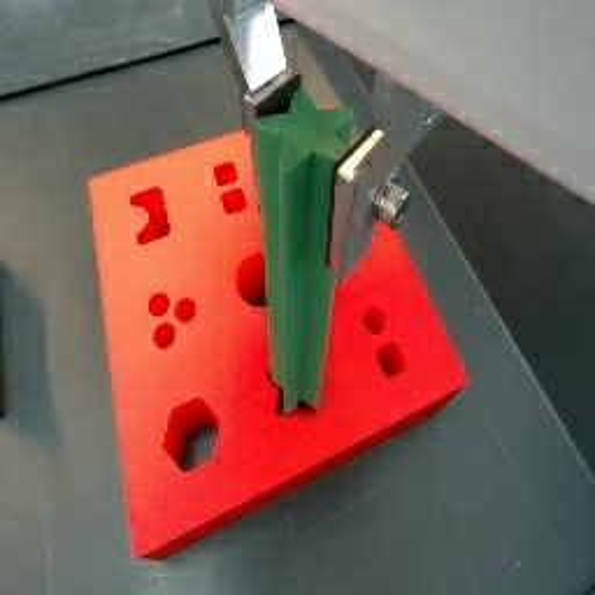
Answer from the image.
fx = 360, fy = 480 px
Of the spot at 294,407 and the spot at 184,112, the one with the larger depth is the spot at 184,112.
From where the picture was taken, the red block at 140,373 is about 24 cm away.
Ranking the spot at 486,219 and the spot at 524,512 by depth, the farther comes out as the spot at 486,219.
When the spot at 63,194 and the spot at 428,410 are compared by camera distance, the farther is the spot at 63,194.
